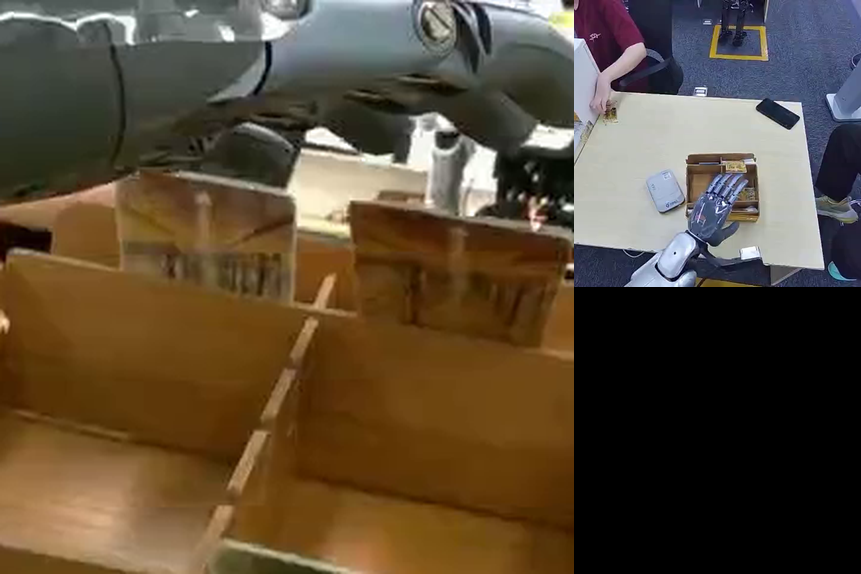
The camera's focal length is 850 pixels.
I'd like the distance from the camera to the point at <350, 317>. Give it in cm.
23.7 cm
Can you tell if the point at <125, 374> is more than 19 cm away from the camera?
yes
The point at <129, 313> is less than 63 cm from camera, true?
yes
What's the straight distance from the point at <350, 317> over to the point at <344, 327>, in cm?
0.3 cm
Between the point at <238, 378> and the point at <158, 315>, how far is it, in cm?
3.0 cm
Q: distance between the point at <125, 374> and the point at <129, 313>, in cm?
1.9 cm
